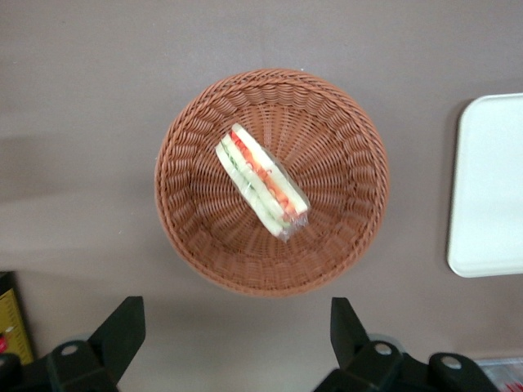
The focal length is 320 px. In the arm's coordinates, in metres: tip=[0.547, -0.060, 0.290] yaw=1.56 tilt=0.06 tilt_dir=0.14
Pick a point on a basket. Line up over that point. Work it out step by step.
Basket: at (319, 132)
Spot straight below the gripper: (249, 209)
Error right in the picture ≈ 0.090 m
Error up in the picture ≈ 0.079 m
Picture right, in the arm's axes = (cos(yaw), sin(yaw)) = (cos(1.56), sin(1.56)) = (0.011, 1.000)
Picture up, in the arm's axes = (-sin(yaw), cos(yaw)) = (-1.000, 0.011)
Move = error right * picture right + error up * picture up = 0.090 * (0.011, 1.000) + 0.079 * (-1.000, 0.011) = (-0.078, 0.091) m
New position = tip + move = (0.547, -0.060) + (-0.078, 0.091) = (0.469, 0.031) m
Distance to move = sqrt((-0.078)^2 + 0.091^2) = 0.120 m
Lined up to begin with (within 0.02 m)? 0.120 >= 0.02, so no
